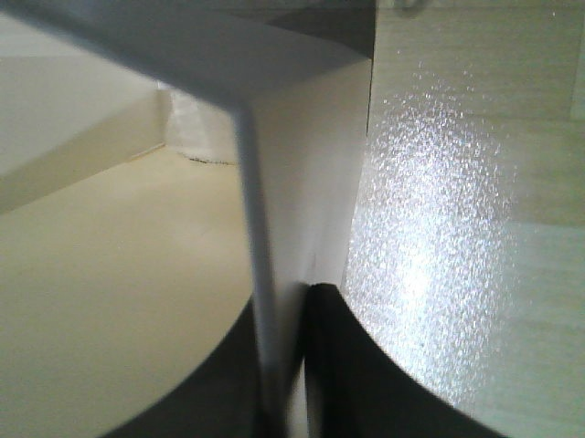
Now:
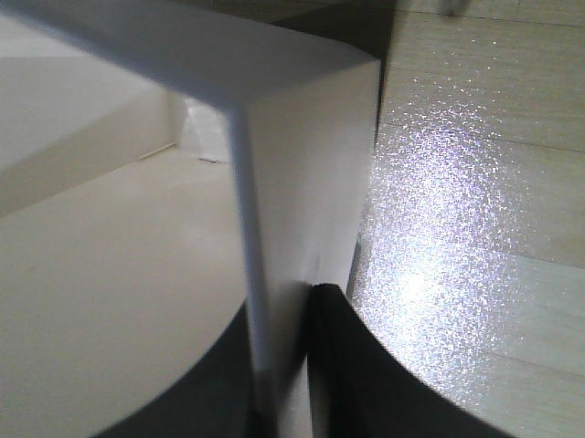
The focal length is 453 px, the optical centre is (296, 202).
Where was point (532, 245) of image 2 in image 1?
[511, 211]
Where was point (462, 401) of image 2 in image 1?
[461, 363]
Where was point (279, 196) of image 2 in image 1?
moved
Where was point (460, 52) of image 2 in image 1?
[431, 41]
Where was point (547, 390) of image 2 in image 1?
[539, 345]
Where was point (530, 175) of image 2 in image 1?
[504, 147]
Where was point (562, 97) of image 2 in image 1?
[526, 73]
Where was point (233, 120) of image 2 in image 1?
moved
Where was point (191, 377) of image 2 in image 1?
on the gripper
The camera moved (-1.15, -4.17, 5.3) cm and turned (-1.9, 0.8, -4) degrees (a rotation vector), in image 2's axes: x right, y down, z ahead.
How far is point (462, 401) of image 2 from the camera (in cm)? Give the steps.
Same point in image 1: (461, 363)
Lens distortion: small
Corrected for the turn = (461, 363) rotated by (1.9, -0.8, 4) degrees = (441, 356)
Shift in y = 356 - 401 = -45 px
Pixels from centre = 356 - 202 = 154 px
Depth = (focal length · move down - pixels from centre · move ahead) / shift = (453 · (-4.17) - 154 · 5.3) / (-45) = (-1889.01 - 816.2) / (-45) = -2705.21 / (-45) = 60.1 cm
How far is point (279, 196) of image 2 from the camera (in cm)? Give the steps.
Same point in image 1: it moved, so can't triangulate
Depth ≈ 7.0 cm
